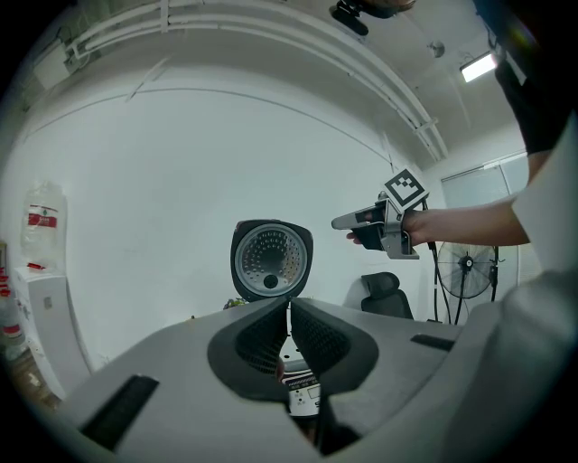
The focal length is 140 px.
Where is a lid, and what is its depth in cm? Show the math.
Position in the image: (271, 260)
Edges: (230, 260), (312, 260)
Size in the image = 312 - 230 = 82 px
True size ≈ 26.2 cm
Distance = focal length × true size / size in the image = 140 × 26.2 / 82 = 44.7 cm
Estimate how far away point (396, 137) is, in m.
1.584
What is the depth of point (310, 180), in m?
0.805
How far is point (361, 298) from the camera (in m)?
0.836
